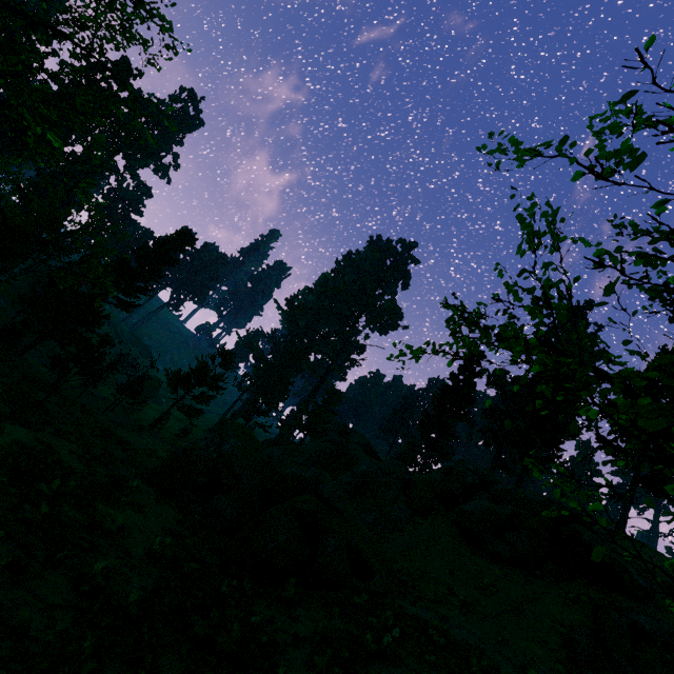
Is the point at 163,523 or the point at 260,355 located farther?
the point at 260,355

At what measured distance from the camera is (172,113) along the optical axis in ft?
238

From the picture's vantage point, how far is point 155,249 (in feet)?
144

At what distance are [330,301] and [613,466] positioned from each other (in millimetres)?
65616

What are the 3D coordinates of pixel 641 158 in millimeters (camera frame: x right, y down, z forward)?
(2562, -1500, 2832)

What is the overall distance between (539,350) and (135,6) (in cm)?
1770

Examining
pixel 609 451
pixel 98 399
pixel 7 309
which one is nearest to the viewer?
pixel 609 451

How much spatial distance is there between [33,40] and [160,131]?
23040 mm

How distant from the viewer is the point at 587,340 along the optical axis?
4.15m

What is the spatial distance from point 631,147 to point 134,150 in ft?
270

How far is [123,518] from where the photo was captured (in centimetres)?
1161

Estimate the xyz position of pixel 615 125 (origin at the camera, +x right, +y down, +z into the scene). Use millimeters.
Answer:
(2599, -1970, 3145)

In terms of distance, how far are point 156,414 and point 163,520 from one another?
49.2 m

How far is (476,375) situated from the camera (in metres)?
37.4

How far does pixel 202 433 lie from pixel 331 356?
27996mm

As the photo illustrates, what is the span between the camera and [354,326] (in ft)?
241

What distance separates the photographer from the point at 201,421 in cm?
7006

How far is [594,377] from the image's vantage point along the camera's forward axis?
120 inches

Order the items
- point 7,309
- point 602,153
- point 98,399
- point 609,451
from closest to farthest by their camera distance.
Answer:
point 602,153, point 609,451, point 98,399, point 7,309

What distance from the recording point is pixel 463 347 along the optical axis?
4.88m

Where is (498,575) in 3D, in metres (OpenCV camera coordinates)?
(7.45, 11.00, 15.54)

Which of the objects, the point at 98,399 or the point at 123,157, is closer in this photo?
the point at 98,399
